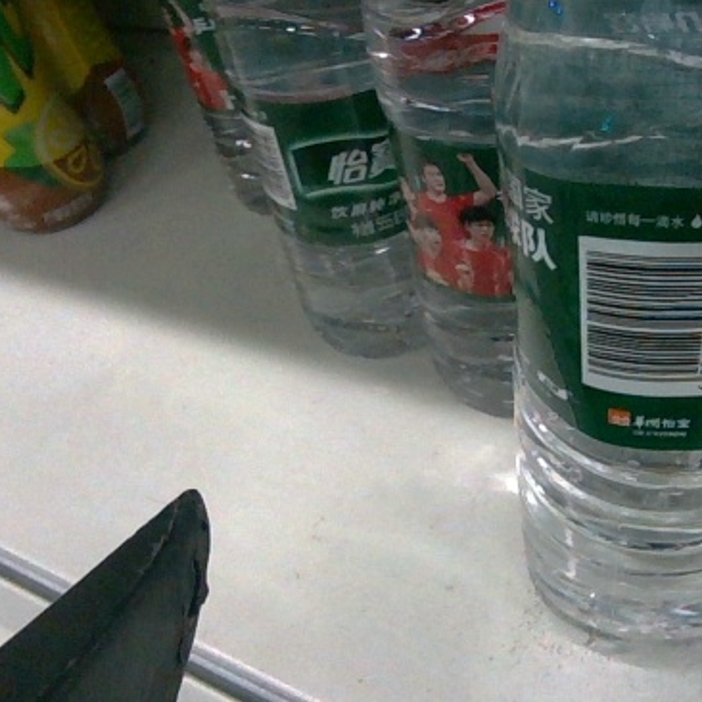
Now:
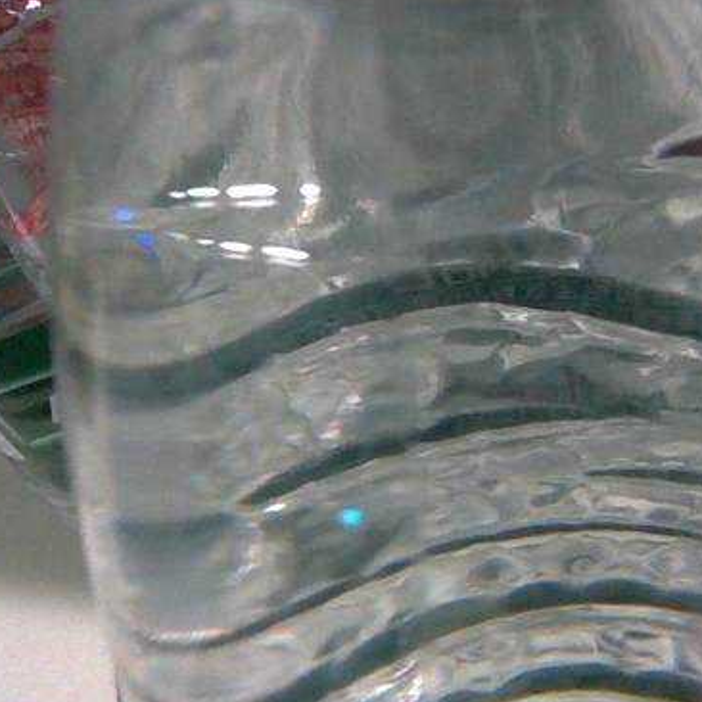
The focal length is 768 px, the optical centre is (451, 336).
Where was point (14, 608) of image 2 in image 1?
[230, 356]
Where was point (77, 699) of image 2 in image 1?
[272, 419]
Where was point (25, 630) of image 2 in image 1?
[237, 371]
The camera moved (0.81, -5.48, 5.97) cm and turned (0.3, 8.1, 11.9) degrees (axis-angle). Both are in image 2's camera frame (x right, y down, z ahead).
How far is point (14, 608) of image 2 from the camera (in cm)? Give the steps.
Same point in image 1: (230, 356)
Lens distortion: small
With the camera's turn undone = (230, 356) rotated by (-0.3, -8.1, -11.9) degrees = (117, 420)
Disparity in y = 420 - 608 = -188 px
Pixels from centre = 420 - 336 = 84 px
Depth = (focal length · move down - pixels from centre · move ahead) / disparity = (768 · (-5.48) - 84 · 5.97) / (-188) = (-4208.64 - 501.48) / (-188) = -4710.12 / (-188) = 25.1 cm
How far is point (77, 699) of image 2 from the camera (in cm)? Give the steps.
Same point in image 1: (272, 419)
Lens distortion: small
With the camera's turn undone = (272, 419) rotated by (-0.3, -8.1, -11.9) degrees = (176, 475)
Disparity in y = 475 - 699 = -224 px
Pixels from centre = 475 - 336 = 139 px
Depth = (focal length · move down - pixels from centre · move ahead) / disparity = (768 · (-5.48) - 139 · 5.97) / (-224) = (-4208.64 - 829.83) / (-224) = -5038.47 / (-224) = 22.5 cm
